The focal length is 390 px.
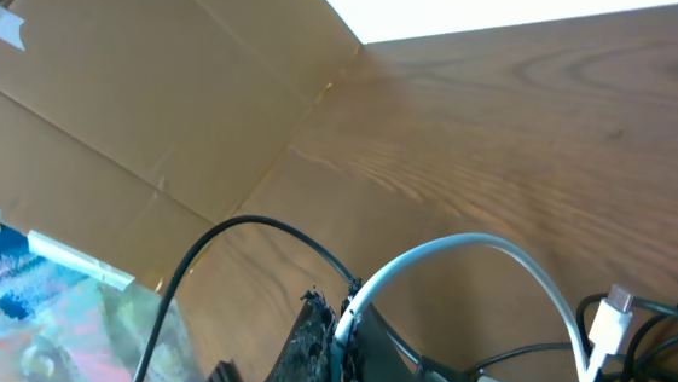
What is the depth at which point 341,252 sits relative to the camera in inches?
24.62

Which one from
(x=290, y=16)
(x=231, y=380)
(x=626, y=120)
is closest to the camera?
(x=626, y=120)

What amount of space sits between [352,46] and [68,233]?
788 mm

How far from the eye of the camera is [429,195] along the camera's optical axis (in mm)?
568

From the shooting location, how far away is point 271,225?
810mm

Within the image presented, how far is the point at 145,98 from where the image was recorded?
0.801 meters

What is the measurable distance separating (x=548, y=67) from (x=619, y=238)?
0.281m

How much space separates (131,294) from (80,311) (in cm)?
10.5

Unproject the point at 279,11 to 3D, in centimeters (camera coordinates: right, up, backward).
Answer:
(-13.8, 41.6, -89.3)

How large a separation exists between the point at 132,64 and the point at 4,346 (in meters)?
0.642

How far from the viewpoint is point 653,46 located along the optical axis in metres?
0.462

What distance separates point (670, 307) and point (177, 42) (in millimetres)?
873

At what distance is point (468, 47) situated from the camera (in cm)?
70.0

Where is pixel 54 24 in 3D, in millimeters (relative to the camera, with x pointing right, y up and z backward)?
(-530, 310, -699)

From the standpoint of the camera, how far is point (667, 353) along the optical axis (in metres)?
0.312

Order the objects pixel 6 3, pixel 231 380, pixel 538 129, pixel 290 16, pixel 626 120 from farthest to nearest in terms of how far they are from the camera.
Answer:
1. pixel 290 16
2. pixel 6 3
3. pixel 231 380
4. pixel 538 129
5. pixel 626 120

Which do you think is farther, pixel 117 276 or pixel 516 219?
pixel 117 276

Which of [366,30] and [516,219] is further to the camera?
[366,30]

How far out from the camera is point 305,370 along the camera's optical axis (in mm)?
65

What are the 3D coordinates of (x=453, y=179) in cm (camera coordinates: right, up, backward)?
(16.0, 1.6, -55.4)

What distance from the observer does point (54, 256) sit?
31.28 inches

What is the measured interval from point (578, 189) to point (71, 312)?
97.5cm

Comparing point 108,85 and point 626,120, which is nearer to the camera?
point 626,120
